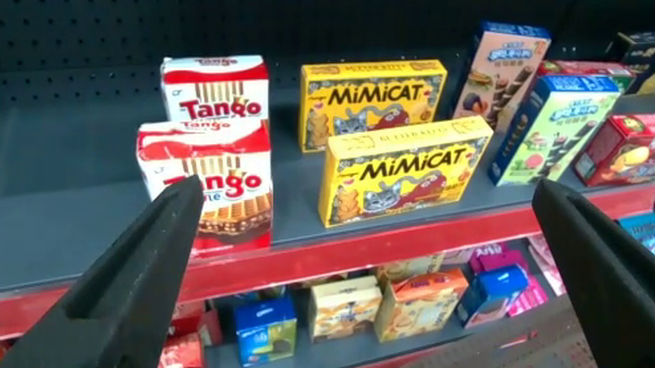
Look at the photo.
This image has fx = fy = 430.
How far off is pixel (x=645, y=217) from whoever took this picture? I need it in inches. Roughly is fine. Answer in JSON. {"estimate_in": 42}
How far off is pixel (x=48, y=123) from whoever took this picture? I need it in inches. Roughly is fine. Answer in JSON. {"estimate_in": 22}
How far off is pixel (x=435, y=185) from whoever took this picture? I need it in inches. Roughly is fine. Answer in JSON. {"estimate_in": 19}
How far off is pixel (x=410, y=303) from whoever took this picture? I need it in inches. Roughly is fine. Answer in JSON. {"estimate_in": 30}
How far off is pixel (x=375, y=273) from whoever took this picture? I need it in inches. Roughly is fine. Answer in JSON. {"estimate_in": 31}
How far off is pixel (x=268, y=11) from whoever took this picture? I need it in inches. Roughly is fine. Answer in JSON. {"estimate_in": 23}
